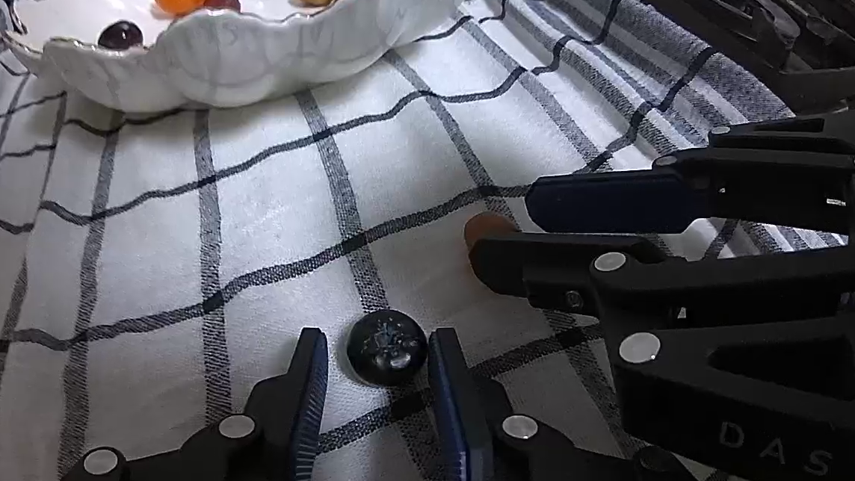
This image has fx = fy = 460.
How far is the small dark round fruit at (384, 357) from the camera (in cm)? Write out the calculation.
Real span ~ 2.1 cm
Edges: (382, 386), (389, 309)
Span in the image = sqrt((389 - 382)**2 + (386 - 309)**2) = 77 px
Depth = focal length * real span / span in the image = 460 * 2.1 / 77 = 12.5 cm
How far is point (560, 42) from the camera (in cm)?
21.9
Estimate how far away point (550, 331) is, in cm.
13.3
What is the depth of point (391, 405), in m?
0.121
